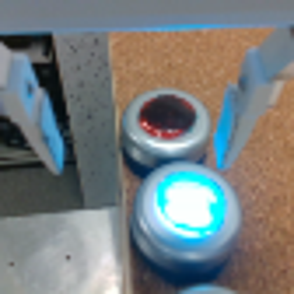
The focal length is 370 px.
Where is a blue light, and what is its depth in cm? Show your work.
Pixel: (190, 204)
Edge pixels: (159, 204), (222, 204)
Span in pixels = 222 − 159 = 63 px
True span ≈ 3.8 cm
Distance = focal length × true span / span in pixels = 370 × 3.8 / 63 = 22.3 cm
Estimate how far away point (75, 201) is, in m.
1.66
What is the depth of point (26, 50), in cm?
145.3
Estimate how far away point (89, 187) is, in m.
1.47
